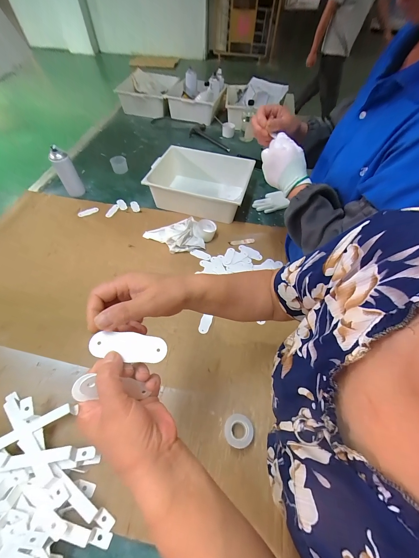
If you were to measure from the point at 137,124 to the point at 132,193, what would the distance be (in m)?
0.63

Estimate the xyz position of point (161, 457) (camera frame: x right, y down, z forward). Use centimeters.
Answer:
(-4.1, 15.2, 19.3)

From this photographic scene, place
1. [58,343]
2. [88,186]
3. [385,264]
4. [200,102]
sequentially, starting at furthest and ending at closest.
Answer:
[200,102] > [88,186] > [58,343] > [385,264]

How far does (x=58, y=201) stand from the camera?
0.91 metres

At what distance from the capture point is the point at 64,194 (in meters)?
0.96

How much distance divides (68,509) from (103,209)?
2.838ft

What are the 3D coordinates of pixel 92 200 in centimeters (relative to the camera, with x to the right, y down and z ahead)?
(-48.5, -32.6, 94.3)

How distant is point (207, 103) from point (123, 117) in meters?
0.51

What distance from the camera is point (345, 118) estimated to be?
1.598 feet

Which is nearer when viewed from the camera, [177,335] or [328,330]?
[328,330]

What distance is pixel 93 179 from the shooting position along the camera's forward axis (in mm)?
1011

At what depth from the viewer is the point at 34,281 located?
0.71 m

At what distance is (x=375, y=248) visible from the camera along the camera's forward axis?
0.20m

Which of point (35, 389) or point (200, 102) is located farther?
point (200, 102)

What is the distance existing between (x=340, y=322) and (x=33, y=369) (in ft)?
2.23

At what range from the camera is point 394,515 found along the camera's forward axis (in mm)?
138

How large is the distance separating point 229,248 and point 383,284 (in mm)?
623

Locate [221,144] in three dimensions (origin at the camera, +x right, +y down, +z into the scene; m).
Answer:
(0.066, -0.742, 1.251)

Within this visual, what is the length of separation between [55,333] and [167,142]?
1.08 meters

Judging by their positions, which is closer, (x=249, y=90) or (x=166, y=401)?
(x=166, y=401)

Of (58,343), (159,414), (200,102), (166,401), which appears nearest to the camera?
(159,414)

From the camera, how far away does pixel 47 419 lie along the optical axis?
1.510ft

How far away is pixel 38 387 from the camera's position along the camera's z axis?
537mm
